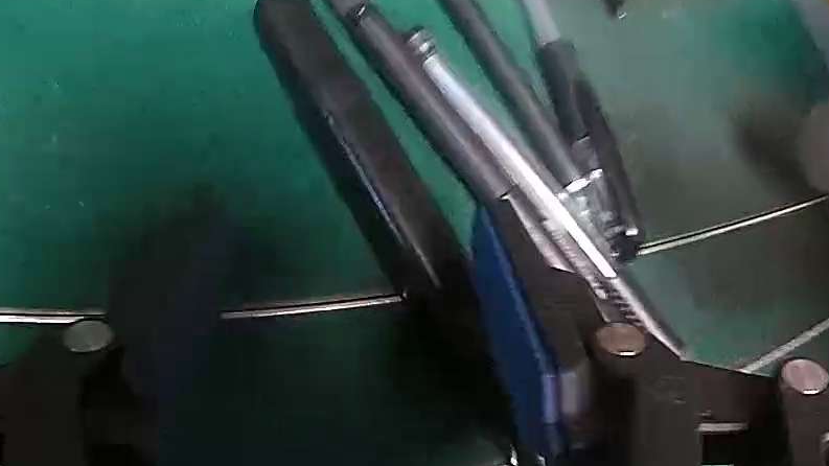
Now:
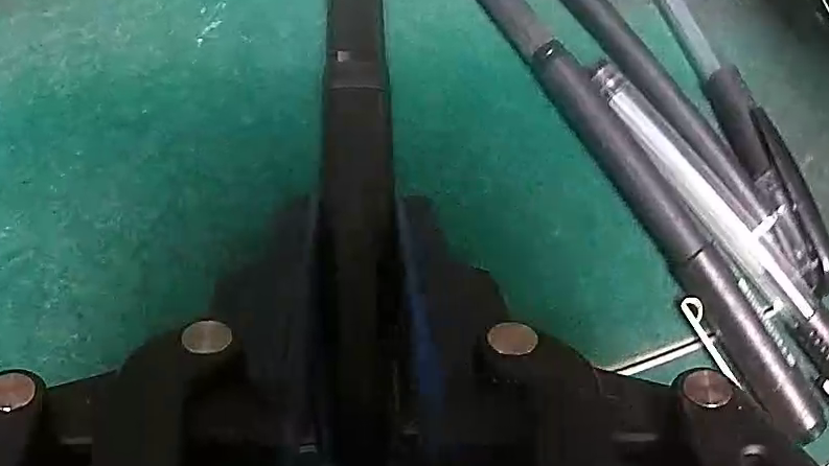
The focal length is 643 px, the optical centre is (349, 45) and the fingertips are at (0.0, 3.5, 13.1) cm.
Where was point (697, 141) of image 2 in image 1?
[518, 102]
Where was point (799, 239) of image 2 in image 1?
[608, 204]
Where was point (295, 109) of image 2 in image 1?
[155, 26]
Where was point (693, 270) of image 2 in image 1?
[495, 213]
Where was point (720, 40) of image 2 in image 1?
[564, 16]
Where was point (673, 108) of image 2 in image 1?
[499, 69]
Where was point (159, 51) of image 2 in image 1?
out of view
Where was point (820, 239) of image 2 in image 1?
[628, 209]
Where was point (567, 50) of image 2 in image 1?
[380, 12]
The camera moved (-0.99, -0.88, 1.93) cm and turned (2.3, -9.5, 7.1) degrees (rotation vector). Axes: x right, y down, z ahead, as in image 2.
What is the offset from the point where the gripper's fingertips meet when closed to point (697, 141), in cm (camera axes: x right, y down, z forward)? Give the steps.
Same point in image 1: (518, 102)
Lens distortion: too large to triangulate
Estimated depth ≈ 14.2 cm
Right of the camera ≈ 8.7 cm
Down from the camera ≈ 2.4 cm
Offset = (right, down, depth) - fingertips = (8.7, 2.4, 14.2) - (0.0, 3.5, 13.1) = (8.7, -1.1, 1.1) cm
Would the fingertips close on that exact spot? no
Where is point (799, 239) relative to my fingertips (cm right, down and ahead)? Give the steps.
Same point in image 1: (608, 204)
Lens distortion: too large to triangulate
Estimated depth ≈ 12.3 cm
Right of the camera ≈ 10.9 cm
Down from the camera ≈ 4.7 cm
Offset = (right, down, depth) - fingertips = (10.9, 4.7, 12.3) - (0.0, 3.5, 13.1) = (10.9, 1.2, -0.8) cm
Would the fingertips close on that exact spot? no
